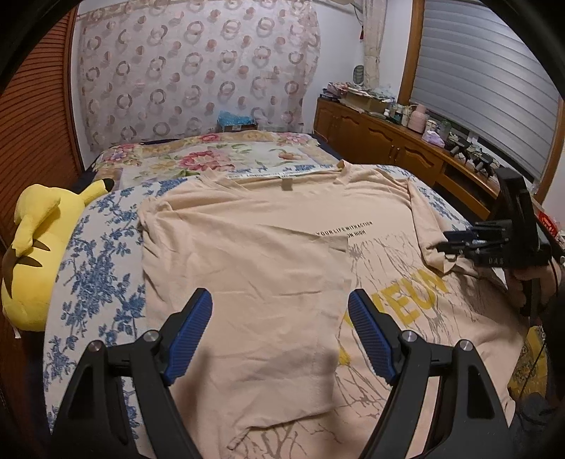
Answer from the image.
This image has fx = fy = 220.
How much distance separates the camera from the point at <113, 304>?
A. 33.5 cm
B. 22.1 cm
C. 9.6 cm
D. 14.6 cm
D
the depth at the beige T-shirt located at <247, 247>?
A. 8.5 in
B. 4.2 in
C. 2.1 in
A
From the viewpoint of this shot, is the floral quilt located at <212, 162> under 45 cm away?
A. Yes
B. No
B
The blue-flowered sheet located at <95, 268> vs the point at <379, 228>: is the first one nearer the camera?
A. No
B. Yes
B
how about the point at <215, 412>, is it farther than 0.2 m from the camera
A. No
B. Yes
A
